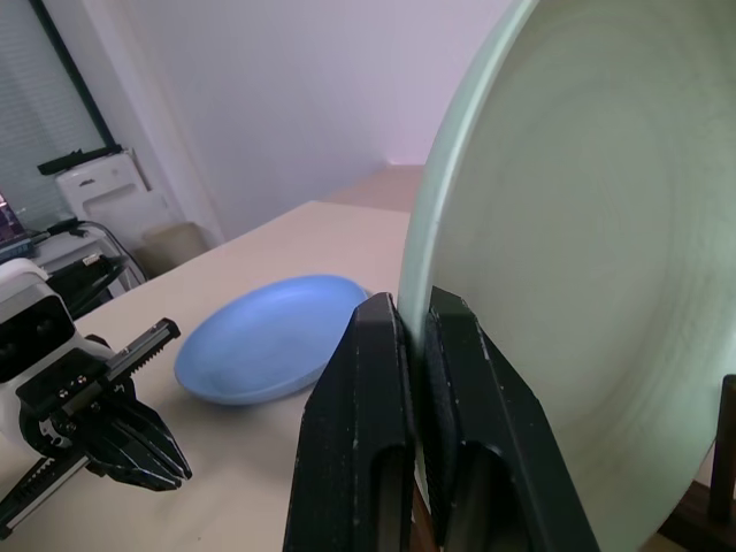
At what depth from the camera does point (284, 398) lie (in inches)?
14.36

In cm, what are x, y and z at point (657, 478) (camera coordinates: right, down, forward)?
(10.8, 7.4, 16.3)

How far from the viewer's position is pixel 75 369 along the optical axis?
23.4 centimetres

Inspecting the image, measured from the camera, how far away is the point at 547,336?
0.14m

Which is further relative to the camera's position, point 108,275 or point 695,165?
point 108,275

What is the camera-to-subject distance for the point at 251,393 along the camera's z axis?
1.165 feet

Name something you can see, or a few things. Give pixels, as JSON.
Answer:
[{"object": "white machine", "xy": [98, 191]}]

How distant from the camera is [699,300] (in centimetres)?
17.6

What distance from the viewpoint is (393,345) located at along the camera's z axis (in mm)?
70

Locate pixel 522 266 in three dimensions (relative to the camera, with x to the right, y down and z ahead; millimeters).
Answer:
(43, -2, 120)

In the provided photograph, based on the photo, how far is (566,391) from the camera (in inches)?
5.82

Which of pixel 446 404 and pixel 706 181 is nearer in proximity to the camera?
pixel 446 404

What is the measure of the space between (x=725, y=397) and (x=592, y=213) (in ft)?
0.33

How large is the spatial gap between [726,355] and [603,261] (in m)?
0.08

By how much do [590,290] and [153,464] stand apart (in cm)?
19.6

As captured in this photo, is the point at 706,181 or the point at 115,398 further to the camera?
the point at 115,398

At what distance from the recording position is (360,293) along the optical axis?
1.493 feet

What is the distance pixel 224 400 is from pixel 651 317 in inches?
11.91
